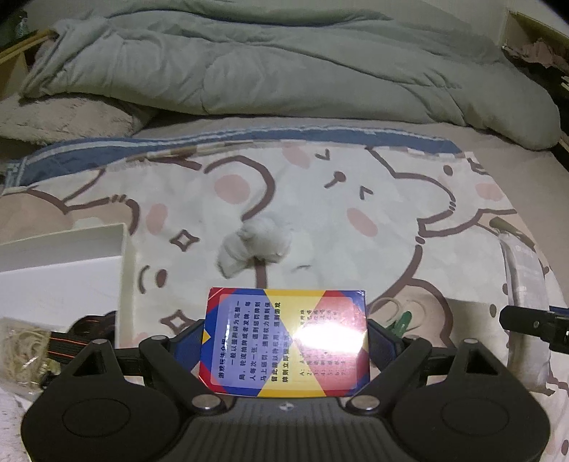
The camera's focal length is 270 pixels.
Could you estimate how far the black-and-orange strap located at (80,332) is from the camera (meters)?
0.168

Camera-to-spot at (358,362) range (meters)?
0.117

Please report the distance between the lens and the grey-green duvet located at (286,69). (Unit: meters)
0.509

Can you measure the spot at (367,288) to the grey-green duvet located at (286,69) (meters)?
0.482

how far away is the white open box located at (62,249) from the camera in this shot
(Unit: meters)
0.249

